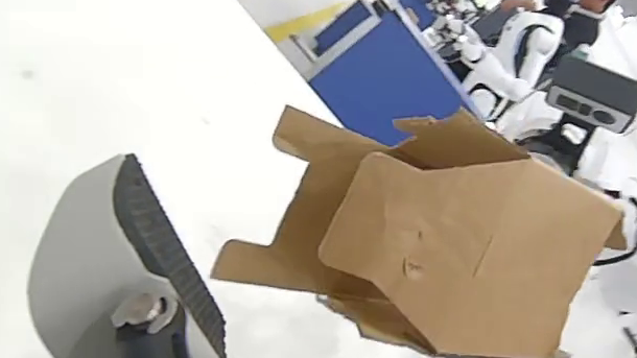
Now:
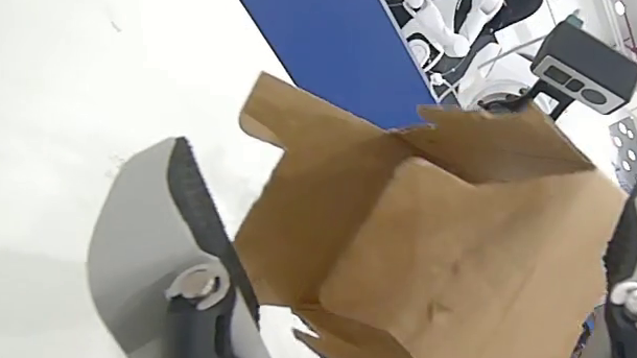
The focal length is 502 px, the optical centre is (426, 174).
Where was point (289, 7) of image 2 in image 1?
[355, 80]
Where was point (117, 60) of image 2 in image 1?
[204, 145]
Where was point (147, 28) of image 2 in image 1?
[227, 116]
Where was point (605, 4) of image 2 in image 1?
out of view
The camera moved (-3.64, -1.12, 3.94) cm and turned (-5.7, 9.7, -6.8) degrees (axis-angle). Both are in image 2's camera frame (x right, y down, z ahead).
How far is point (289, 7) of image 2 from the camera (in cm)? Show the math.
Match in image 1: (355, 80)
Lens distortion: small
Without the rotation = (355, 80) rotated by (5.7, -9.7, 6.8) degrees = (278, 9)
Parallax in x = 278 − 289 = -11 px
Pixels from centre = 278 − 426 = -148 px
Depth = (focal length × move right − pixels from centre × move ahead) ÷ parallax = (502 × (-3.64) − (-148) × 3.94) ÷ (-11) = (-1827.28 − (-583.12)) ÷ (-11) = -1244.16 ÷ (-11) = 113.1 cm
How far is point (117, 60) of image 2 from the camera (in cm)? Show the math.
Match in image 1: (204, 145)
Lens distortion: too large to triangulate
Estimated depth ≈ 36.6 cm
